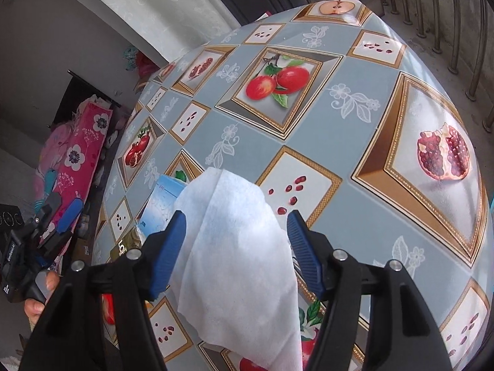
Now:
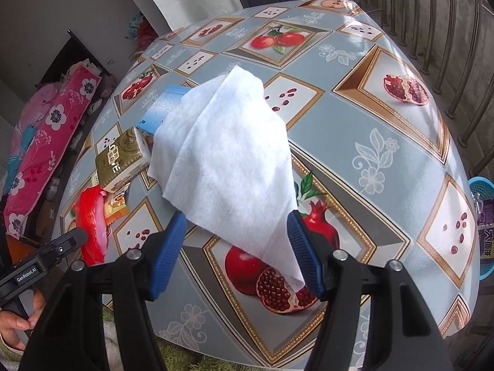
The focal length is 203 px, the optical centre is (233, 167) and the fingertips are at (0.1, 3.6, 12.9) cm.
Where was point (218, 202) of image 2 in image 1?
[226, 328]
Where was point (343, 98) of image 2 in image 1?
[366, 190]
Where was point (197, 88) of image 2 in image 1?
[188, 190]
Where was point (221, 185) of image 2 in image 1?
[227, 316]
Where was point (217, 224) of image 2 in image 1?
[228, 343]
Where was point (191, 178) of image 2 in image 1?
[199, 309]
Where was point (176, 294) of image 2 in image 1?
out of view
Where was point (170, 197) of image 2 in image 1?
[184, 314]
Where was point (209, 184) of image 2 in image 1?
[215, 316]
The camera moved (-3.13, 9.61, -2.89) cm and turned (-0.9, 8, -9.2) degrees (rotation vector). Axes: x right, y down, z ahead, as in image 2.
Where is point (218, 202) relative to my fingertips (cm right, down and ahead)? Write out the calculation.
Same point in image 1: (226, 328)
Lens distortion: too large to triangulate
Estimated depth ~ 14.8 cm
Right of the camera = (x - centre x) * depth / focal length = (218 - 233) * 14.8 / 203 = -1.1 cm
Down from the camera = (y - centre y) * depth / focal length = (202 - 167) * 14.8 / 203 = 2.6 cm
Offset = (right, down, depth) - fingertips = (-1.1, 2.6, 14.8) - (0.1, 3.6, 12.9) = (-1.2, -1.0, 1.9) cm
Would closing now pinch that exact spot? no
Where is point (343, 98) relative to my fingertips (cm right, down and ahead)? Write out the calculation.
Same point in image 1: (366, 190)
Lens distortion: too large to triangulate
Estimated depth ~ 16.9 cm
Right of the camera ~ 10.7 cm
Down from the camera ~ -6.7 cm
Offset = (right, down, depth) - fingertips = (10.7, -6.7, 16.9) - (0.1, 3.6, 12.9) = (10.6, -10.3, 4.0) cm
Would closing now pinch that exact spot? no
